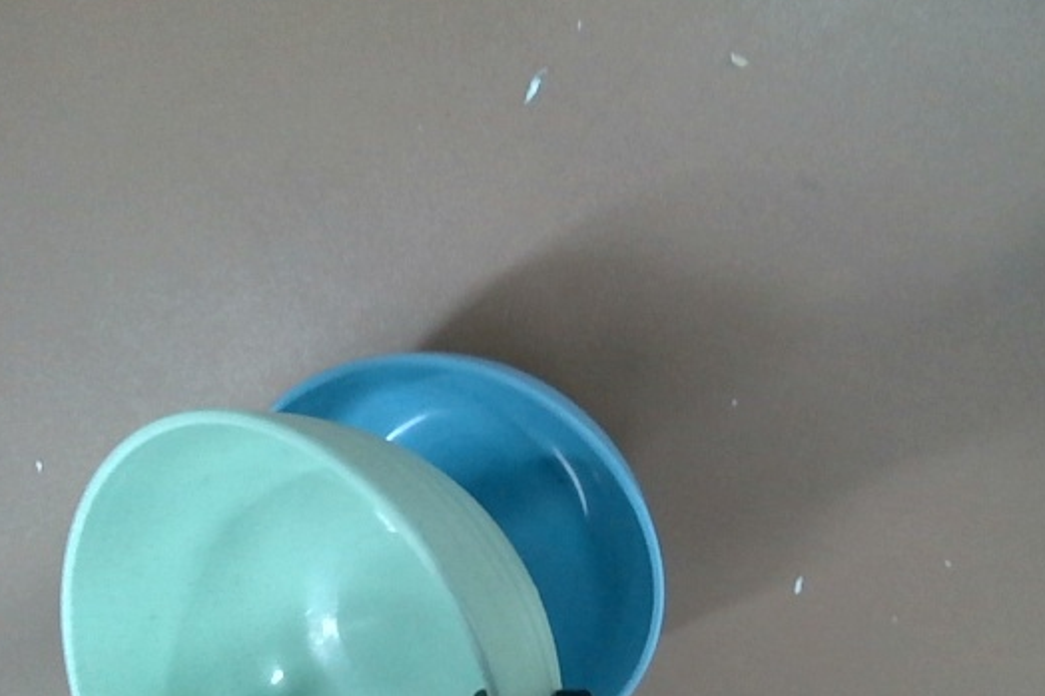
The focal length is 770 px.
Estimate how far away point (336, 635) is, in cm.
21.2
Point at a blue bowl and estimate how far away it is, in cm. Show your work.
Pixel: (527, 453)
Opposite edges: (377, 358), (658, 634)
Apparent span = sqrt((658 - 377)**2 + (634 - 358)**2) = 394 px
True span ~ 11.5 cm
Depth = focal length * true span / apparent span = 770 * 11.5 / 394 = 22.5 cm
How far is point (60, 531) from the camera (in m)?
0.302
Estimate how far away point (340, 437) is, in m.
0.152
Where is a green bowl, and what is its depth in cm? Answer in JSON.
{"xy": [292, 603], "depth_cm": 20.8}
